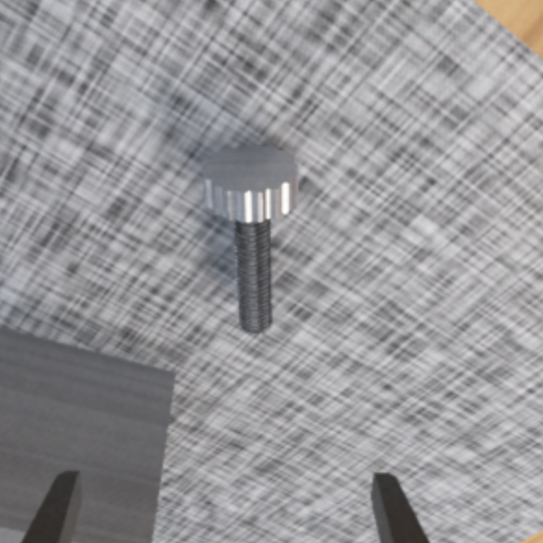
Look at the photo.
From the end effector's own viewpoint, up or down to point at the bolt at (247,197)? Up
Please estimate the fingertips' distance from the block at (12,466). 6.9 centimetres
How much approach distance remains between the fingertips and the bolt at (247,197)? 4.5 centimetres
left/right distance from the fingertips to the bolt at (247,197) Right: 0.4 centimetres
